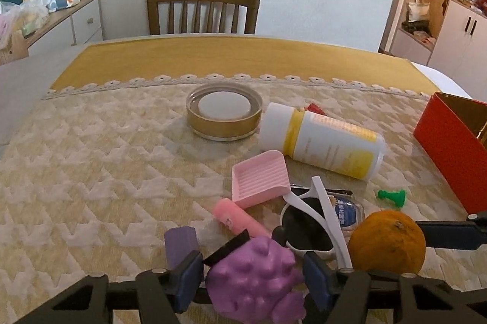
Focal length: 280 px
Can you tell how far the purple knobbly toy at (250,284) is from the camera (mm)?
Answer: 132 mm
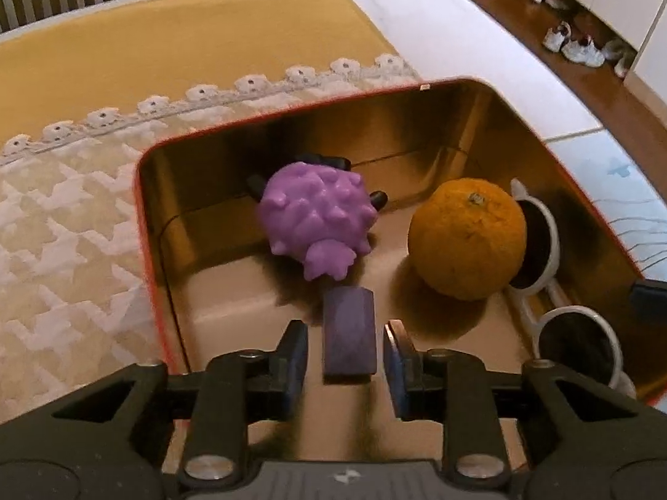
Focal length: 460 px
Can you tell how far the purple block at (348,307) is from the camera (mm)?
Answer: 190 mm
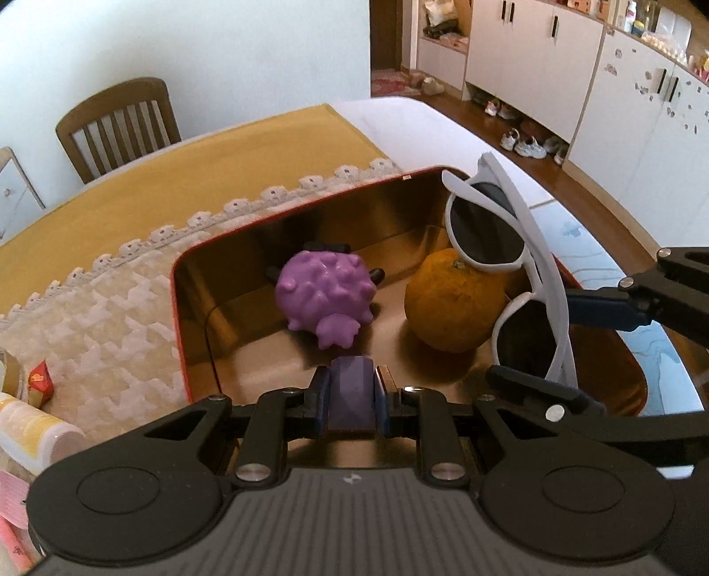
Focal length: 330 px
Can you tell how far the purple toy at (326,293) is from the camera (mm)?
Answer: 155 mm
